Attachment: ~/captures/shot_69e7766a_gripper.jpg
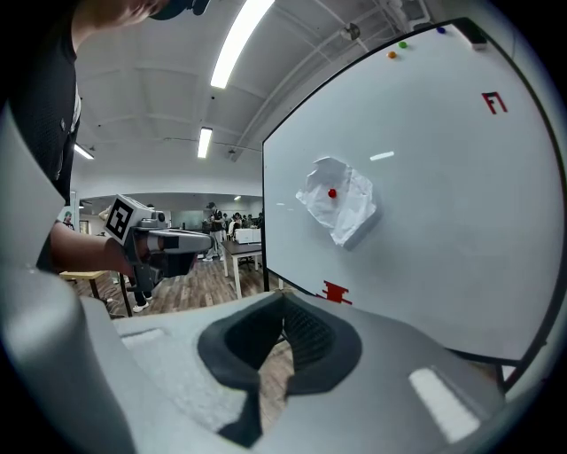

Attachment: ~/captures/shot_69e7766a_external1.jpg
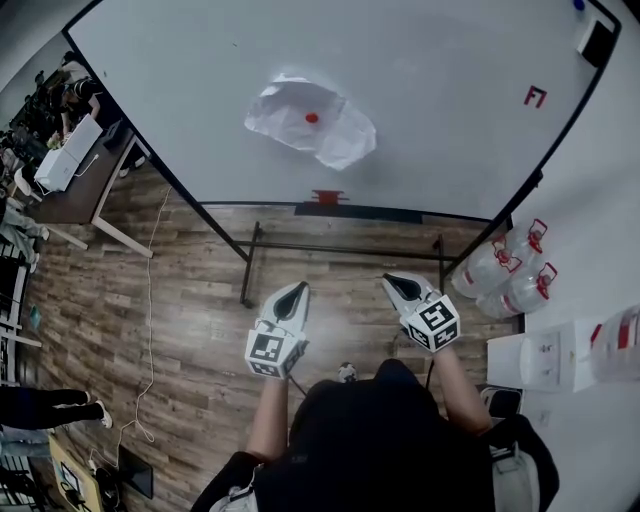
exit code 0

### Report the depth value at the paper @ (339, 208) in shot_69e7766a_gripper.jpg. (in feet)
1.4

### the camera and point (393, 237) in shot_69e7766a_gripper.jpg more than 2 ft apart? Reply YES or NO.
NO

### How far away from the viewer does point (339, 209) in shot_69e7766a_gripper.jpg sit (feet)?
1.4

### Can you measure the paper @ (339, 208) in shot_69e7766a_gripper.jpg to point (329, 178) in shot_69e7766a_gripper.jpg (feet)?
0.4

